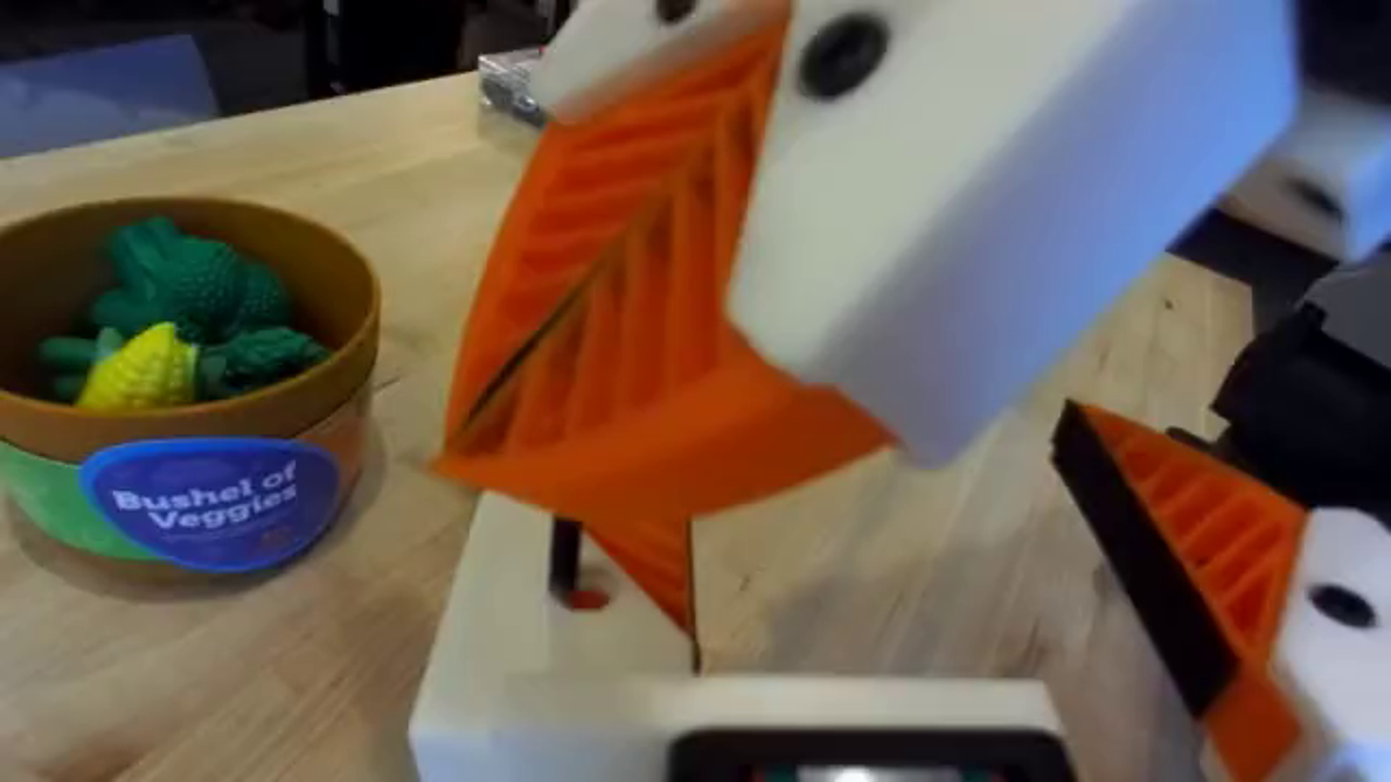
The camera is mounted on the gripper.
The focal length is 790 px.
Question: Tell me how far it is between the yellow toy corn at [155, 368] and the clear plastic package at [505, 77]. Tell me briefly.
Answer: It comes to 555 mm.

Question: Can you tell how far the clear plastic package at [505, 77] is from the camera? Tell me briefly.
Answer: Somewhere near 720 mm.

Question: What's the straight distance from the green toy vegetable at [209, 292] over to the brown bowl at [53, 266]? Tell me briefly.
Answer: 60 mm or so.

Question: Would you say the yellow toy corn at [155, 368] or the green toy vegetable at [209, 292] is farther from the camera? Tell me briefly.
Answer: That would be the green toy vegetable.

